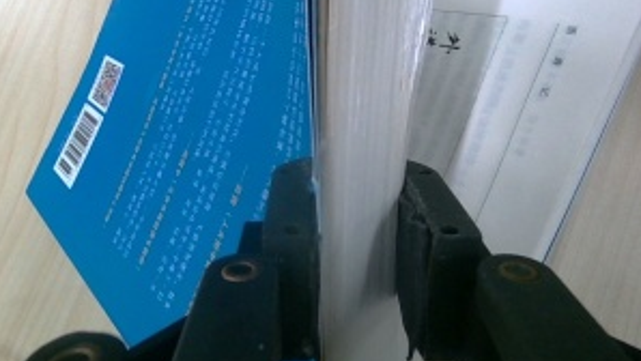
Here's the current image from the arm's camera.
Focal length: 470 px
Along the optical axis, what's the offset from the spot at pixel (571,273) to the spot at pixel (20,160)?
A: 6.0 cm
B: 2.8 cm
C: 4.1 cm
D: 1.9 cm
C
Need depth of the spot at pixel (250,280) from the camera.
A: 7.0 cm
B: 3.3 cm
A
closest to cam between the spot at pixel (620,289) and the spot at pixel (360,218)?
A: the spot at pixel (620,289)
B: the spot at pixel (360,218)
B
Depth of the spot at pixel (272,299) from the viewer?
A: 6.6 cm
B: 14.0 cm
A
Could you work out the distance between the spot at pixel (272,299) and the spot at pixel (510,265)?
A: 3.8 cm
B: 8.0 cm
A
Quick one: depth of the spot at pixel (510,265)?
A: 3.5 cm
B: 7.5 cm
B
